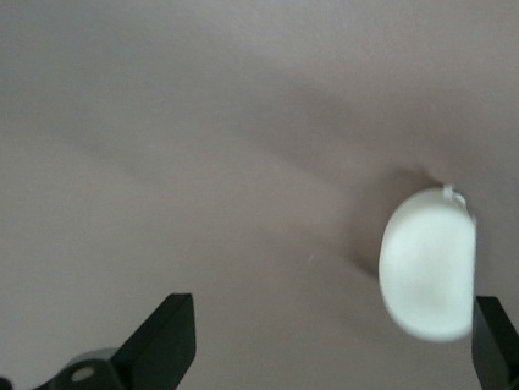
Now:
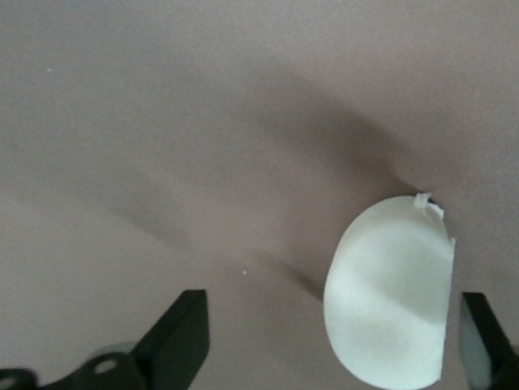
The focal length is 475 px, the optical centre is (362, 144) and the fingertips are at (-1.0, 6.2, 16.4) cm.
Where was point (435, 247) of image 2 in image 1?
[461, 228]
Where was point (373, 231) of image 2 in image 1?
[409, 214]
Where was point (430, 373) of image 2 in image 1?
[464, 324]
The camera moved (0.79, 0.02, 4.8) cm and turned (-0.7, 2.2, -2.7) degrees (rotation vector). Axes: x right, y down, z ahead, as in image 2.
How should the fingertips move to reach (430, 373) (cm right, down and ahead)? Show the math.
Same point in image 1: (464, 324)
Lens distortion: small
Without the rotation = (464, 324) rotated by (0.7, -2.2, 2.7) degrees = (436, 320)
Disparity in y = 320 - 373 = -53 px
Pixels from centre = 320 - 144 = 176 px
Depth = (focal length * move down - pixels from centre * move ahead) / disparity = (475 * 0.02 - 176 * 4.8) / (-53) = (9.5 - 844.8) / (-53) = -835.3 / (-53) = 15.8 cm
Right of the camera = (x - centre x) * depth / focal length = (430 - 362) * 15.8 / 475 = 2.3 cm
Down from the camera = (y - centre y) * depth / focal length = (373 - 144) * 15.8 / 475 = 7.6 cm
Offset = (right, down, depth) - fingertips = (2.3, 7.6, 15.8) - (-1.0, 6.2, 16.4) = (3.3, 1.4, -0.6) cm
Would the fingertips close on that exact spot? maybe
